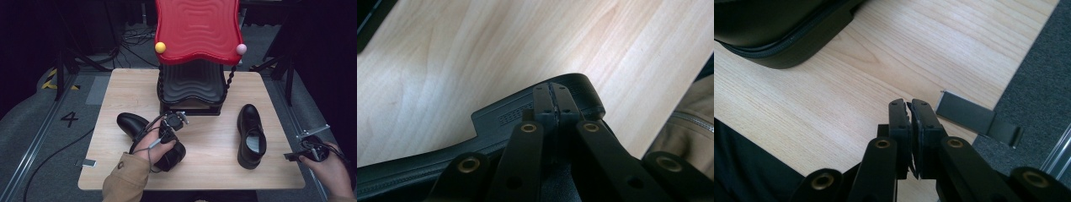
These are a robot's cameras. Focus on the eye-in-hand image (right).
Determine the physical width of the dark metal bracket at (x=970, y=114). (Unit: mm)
Around 21 millimetres, I'd say.
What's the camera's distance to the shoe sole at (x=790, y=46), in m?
Close to 0.132 metres.
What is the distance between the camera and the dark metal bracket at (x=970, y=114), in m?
Looks like 0.146 metres.
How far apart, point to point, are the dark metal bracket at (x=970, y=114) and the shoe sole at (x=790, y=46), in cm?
Somewhere around 14.6 centimetres.
